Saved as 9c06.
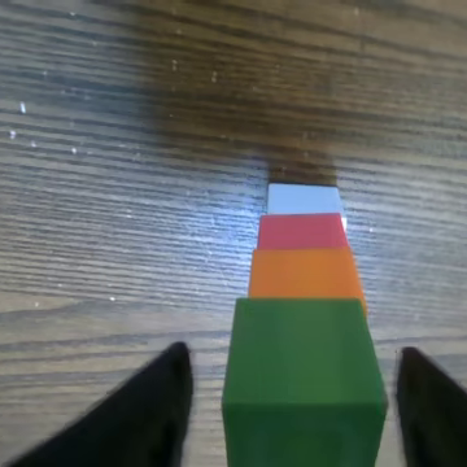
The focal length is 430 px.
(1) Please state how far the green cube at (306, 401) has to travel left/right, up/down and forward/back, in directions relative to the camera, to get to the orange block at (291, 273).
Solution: left 0.003 m, then up 0.017 m, then forward 0.037 m
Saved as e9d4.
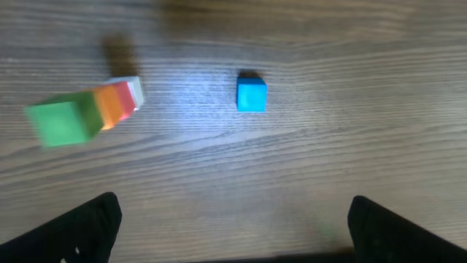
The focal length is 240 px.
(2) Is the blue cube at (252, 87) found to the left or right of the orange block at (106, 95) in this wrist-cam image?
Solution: right
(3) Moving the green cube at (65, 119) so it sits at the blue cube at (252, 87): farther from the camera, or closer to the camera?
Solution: farther
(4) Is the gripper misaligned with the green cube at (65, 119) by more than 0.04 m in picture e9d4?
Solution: yep
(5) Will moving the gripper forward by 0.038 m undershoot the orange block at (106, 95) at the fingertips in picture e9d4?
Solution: yep
